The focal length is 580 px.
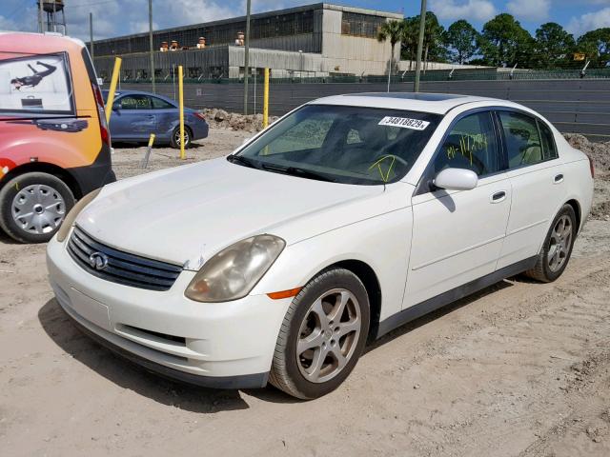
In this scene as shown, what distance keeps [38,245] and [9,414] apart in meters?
3.21

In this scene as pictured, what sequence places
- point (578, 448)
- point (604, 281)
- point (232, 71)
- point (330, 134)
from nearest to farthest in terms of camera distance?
point (578, 448) → point (330, 134) → point (604, 281) → point (232, 71)

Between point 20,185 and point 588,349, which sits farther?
point 20,185

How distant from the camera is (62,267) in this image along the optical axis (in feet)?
10.8

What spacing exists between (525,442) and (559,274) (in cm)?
277

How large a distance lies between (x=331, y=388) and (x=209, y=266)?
3.40 feet

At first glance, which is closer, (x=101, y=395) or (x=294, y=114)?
(x=101, y=395)

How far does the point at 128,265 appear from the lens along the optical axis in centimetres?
295

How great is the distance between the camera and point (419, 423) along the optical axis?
9.95ft

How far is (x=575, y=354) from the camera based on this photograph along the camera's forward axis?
12.8 feet

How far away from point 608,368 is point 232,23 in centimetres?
6963

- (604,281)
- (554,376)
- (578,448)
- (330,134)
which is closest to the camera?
(578,448)

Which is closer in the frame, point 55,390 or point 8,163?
point 55,390

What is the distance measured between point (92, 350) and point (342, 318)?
158 centimetres

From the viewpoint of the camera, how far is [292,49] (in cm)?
6169

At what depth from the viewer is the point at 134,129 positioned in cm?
1430

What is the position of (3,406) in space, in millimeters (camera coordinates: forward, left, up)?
(3004, 1558, -918)

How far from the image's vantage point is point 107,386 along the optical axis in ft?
10.6

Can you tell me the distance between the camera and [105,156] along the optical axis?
6.11 meters

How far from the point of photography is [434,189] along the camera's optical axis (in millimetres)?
3709

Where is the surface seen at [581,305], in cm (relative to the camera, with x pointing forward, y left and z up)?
(478, -227, -63)

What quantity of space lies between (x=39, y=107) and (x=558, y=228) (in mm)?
4981

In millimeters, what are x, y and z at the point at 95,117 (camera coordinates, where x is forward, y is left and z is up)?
(5922, 2131, 1131)
